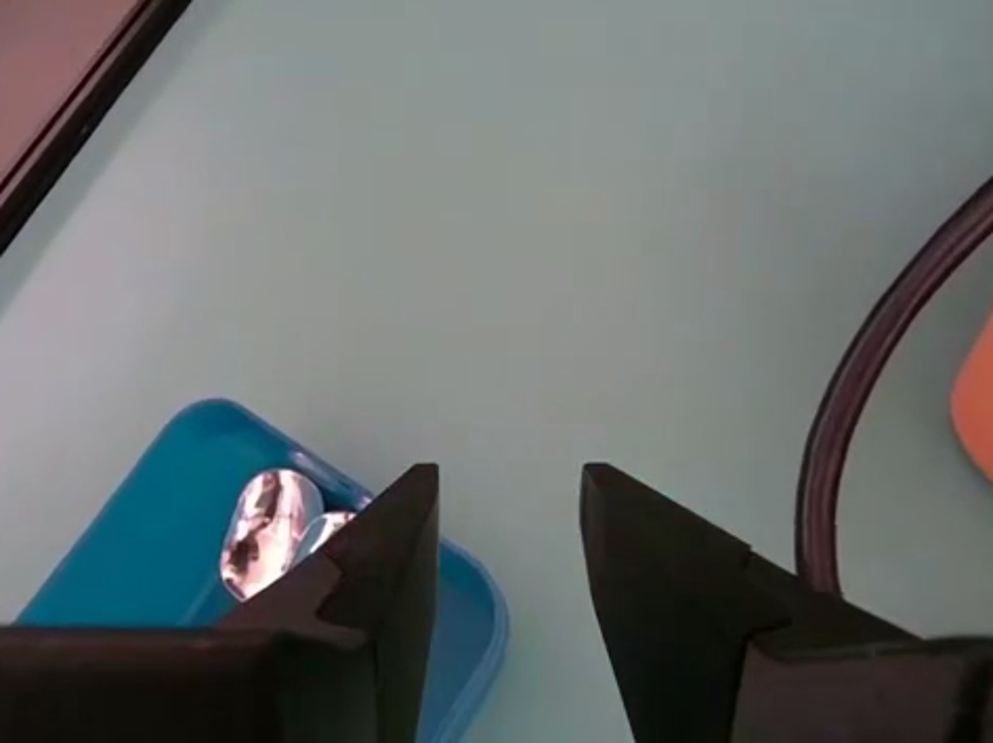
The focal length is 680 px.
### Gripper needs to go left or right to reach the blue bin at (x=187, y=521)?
left

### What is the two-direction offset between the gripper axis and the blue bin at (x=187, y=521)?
left 10.6 cm, then down 8.2 cm

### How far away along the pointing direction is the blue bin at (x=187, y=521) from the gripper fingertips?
approx. 12.0 cm

